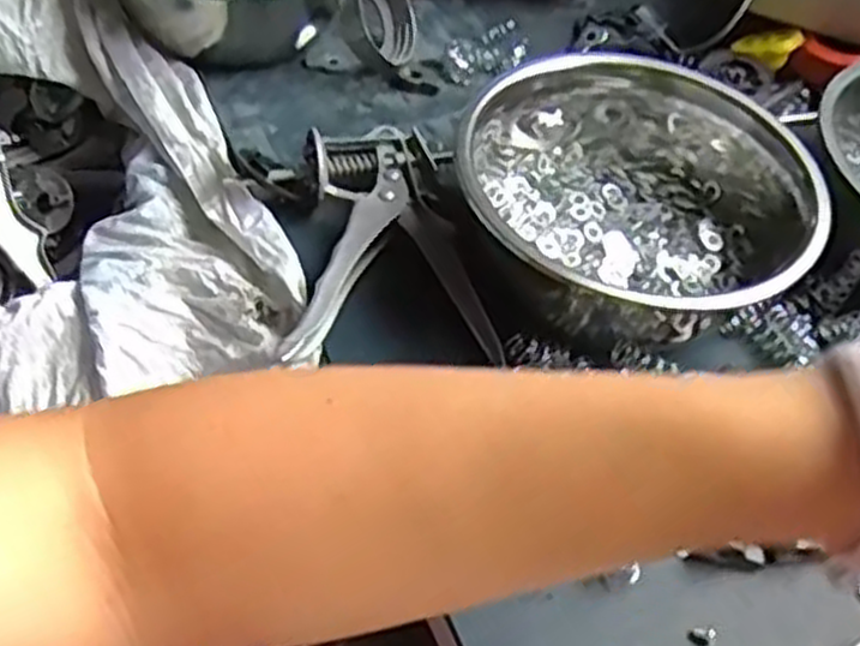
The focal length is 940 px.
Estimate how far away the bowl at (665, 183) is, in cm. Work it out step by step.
Endpoints: (463, 197), (830, 197)
Real size: about 18.8 cm
Apparent size = 830 - 463 = 367 px
Distance = focal length * real size / apparent size = 940 * 18.8 / 367 = 48.2 cm
